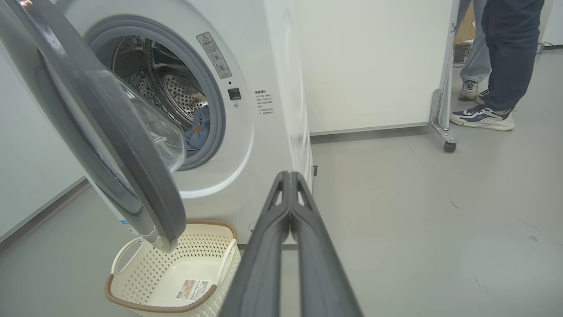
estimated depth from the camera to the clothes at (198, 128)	54.8 centimetres
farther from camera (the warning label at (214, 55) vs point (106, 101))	the warning label at (214, 55)
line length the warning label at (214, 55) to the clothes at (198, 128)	23.8 centimetres
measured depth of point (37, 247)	77.3 centimetres
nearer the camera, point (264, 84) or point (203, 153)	point (264, 84)
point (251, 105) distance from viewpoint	37.4 centimetres
